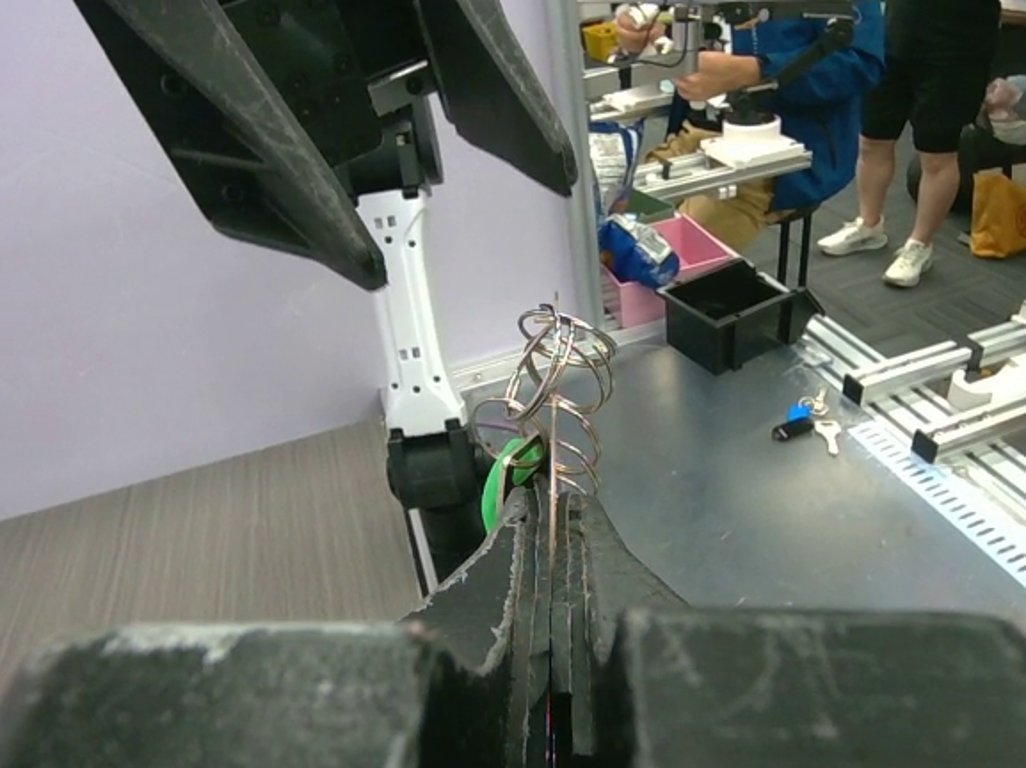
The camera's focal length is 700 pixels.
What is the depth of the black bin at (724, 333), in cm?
84.9
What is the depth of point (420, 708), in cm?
3.4
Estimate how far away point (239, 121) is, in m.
0.151
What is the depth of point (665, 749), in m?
0.033
